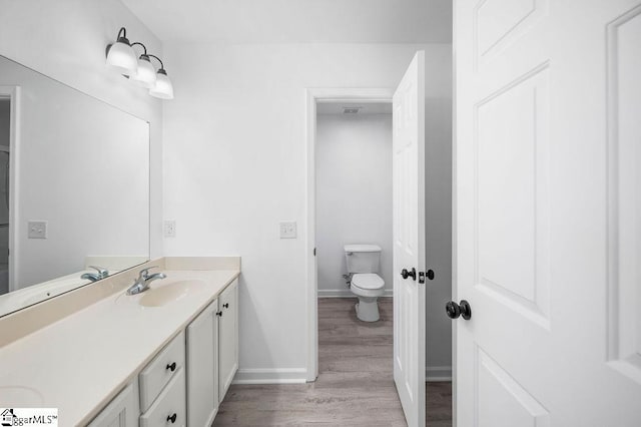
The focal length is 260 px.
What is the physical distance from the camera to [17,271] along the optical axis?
40.1 inches

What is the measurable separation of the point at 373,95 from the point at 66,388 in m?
2.09

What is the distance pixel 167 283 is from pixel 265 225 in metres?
0.73

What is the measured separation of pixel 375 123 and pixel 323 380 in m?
3.00

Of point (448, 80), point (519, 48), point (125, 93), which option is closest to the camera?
point (519, 48)

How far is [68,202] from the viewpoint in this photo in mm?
1241

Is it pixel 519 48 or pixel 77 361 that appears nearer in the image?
pixel 519 48

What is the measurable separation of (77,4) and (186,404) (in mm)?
1962

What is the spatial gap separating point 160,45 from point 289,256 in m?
1.81

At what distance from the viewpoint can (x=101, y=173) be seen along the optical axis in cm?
144

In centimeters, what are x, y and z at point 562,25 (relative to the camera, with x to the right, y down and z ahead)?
(48, -37, 52)

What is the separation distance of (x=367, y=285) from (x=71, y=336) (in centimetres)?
220

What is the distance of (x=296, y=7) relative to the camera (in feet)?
5.16

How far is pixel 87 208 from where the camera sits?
136cm

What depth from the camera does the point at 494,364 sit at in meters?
0.73

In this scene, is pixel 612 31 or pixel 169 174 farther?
pixel 169 174

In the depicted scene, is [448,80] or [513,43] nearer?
[513,43]

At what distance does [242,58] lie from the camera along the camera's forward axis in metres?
1.92

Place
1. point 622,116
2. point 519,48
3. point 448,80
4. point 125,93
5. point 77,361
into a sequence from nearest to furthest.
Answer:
point 622,116 < point 519,48 < point 77,361 < point 125,93 < point 448,80

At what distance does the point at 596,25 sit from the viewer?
453 millimetres

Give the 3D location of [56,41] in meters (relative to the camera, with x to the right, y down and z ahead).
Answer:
(-1.20, -0.78, 1.18)

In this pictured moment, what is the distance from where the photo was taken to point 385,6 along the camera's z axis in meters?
1.56

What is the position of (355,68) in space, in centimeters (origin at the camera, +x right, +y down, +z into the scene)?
(25, -106, 191)
